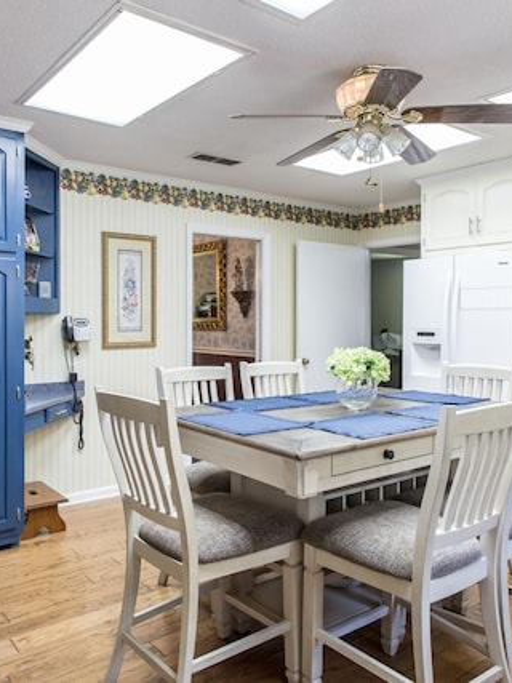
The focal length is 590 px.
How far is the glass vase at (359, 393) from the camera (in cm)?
245.9
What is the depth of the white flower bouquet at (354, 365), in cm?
245.7
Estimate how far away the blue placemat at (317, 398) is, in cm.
278.9
